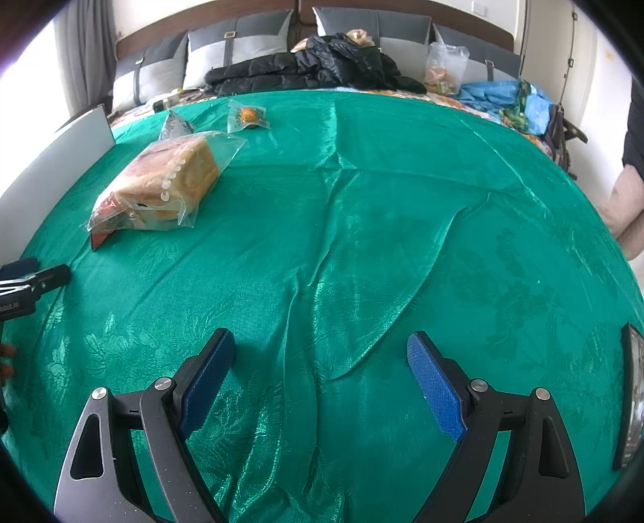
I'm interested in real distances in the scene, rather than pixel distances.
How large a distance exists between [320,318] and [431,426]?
80 mm

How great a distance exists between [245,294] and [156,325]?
0.06 metres

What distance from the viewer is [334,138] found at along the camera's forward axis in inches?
10.19

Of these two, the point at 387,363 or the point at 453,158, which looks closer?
the point at 387,363

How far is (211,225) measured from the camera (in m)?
0.17

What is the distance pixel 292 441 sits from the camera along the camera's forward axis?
8.9cm

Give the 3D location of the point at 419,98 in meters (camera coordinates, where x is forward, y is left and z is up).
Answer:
(0.720, -0.382, 0.636)

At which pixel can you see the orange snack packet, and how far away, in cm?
[247, 116], 28.2 cm

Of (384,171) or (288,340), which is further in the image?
(384,171)

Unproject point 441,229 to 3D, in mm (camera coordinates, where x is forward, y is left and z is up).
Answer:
(168, -92, 28)

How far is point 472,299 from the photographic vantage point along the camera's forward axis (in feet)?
0.43

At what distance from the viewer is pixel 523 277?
0.460ft

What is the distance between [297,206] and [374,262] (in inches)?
2.89

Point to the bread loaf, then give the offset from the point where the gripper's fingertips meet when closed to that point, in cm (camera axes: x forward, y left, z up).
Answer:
(168, 184), offset (0.2, 9.7, 8.9)

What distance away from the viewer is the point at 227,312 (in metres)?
0.13

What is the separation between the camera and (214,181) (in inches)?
7.62

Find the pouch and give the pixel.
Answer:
(175, 124)

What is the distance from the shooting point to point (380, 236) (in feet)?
0.53

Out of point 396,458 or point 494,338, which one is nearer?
point 396,458

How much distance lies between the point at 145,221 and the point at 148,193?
3.6cm
